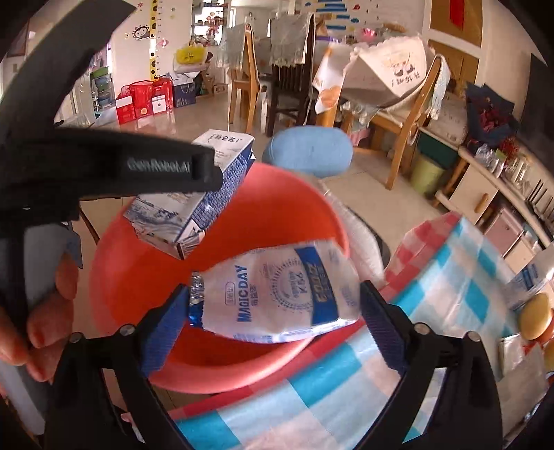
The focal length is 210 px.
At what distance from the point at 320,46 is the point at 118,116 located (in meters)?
2.346

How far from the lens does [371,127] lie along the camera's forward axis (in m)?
1.507

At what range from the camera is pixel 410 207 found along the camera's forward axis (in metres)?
1.081

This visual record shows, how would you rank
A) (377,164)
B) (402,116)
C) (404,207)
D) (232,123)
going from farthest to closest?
1. (232,123)
2. (377,164)
3. (404,207)
4. (402,116)

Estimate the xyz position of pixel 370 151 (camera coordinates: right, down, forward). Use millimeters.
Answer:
(776, -596, 1504)

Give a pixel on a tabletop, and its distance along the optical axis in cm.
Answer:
(312, 398), 12.6 cm

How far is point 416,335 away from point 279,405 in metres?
0.125

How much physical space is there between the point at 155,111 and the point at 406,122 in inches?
103.11

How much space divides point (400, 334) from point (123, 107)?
2.873 m

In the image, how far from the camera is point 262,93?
1362 mm

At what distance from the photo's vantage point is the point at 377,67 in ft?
2.255

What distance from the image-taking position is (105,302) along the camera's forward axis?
118 millimetres

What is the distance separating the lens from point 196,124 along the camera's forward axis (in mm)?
1788

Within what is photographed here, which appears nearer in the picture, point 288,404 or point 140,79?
point 288,404

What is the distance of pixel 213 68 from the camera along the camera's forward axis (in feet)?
7.806

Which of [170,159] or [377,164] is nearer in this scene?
[170,159]

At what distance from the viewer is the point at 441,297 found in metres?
0.195

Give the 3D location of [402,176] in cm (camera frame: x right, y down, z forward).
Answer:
(94.7, -36.3, 132.3)
